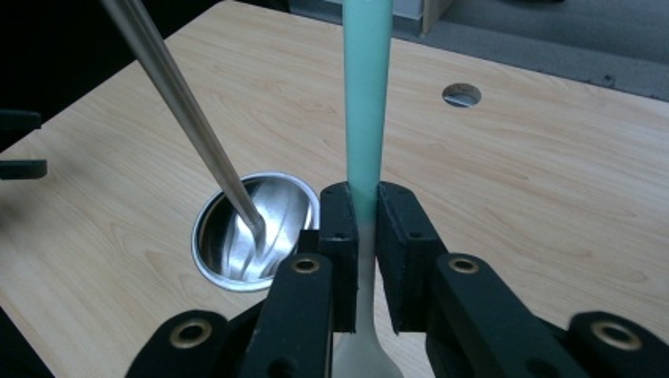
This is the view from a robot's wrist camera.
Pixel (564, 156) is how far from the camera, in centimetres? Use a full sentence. The distance from the camera to pixel (564, 156) is 37.6 cm.
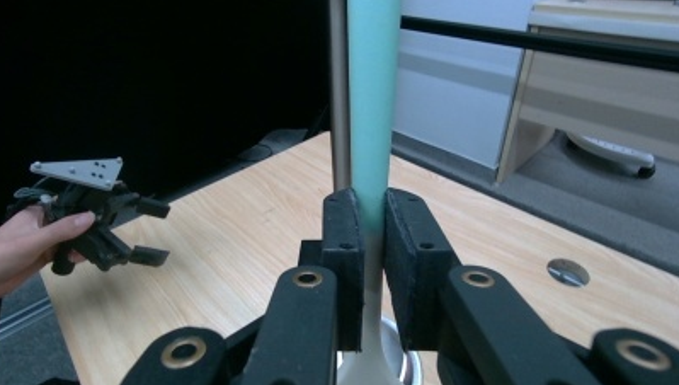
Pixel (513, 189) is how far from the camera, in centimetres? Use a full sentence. The distance from the camera to pixel (513, 189) is 164.2 cm.
